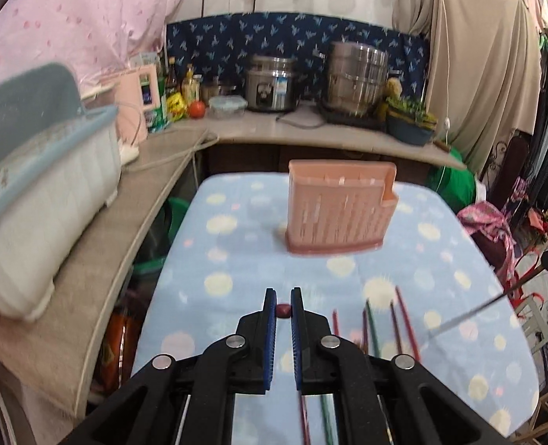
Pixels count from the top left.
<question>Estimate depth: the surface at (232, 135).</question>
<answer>30.0 inches</answer>
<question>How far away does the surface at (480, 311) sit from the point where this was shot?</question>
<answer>11.7 inches</answer>
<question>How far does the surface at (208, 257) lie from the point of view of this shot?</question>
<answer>15.7 inches</answer>
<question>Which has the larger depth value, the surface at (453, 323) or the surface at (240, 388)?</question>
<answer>the surface at (453, 323)</answer>
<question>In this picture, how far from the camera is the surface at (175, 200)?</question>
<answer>31.3 inches</answer>
